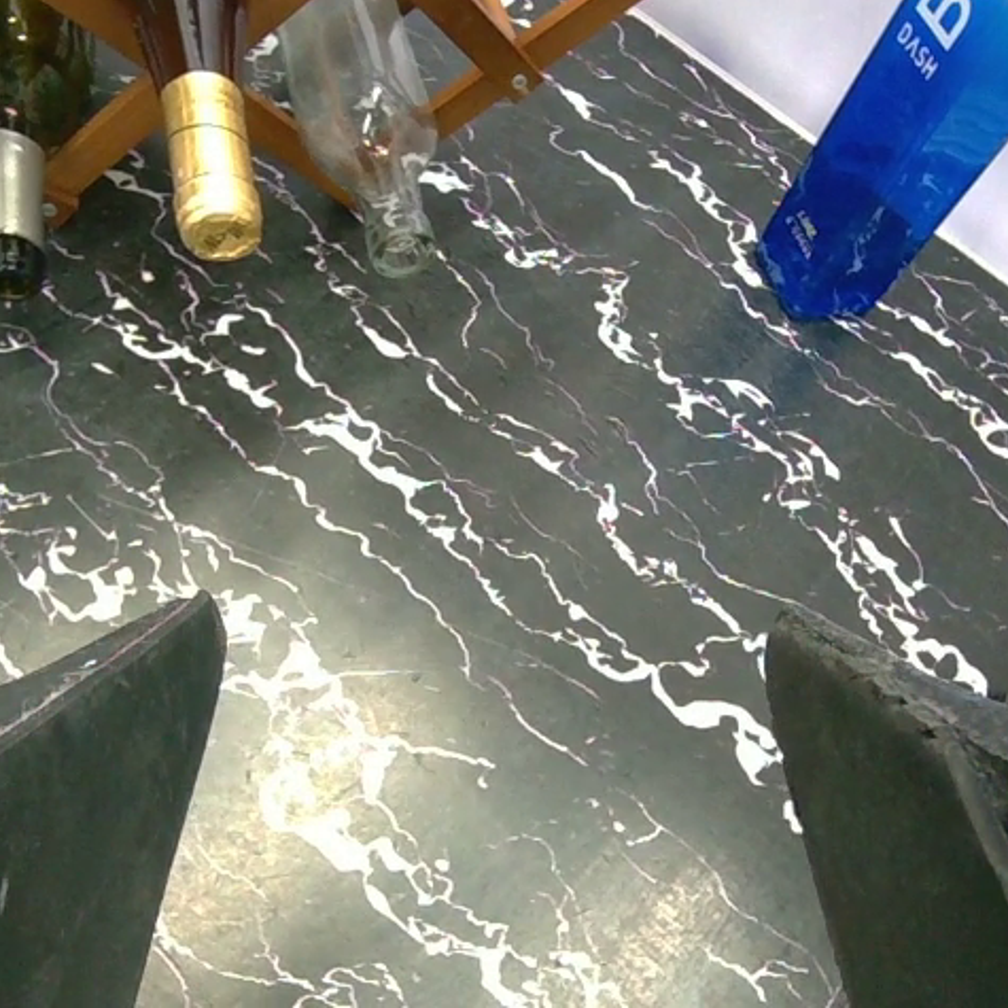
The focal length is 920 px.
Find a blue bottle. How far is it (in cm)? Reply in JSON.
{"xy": [977, 47], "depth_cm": 39.7}
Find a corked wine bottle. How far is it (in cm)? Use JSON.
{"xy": [189, 75], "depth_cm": 32.3}
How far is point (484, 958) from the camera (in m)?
0.337
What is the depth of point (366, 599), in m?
0.396
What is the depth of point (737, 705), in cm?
40.7
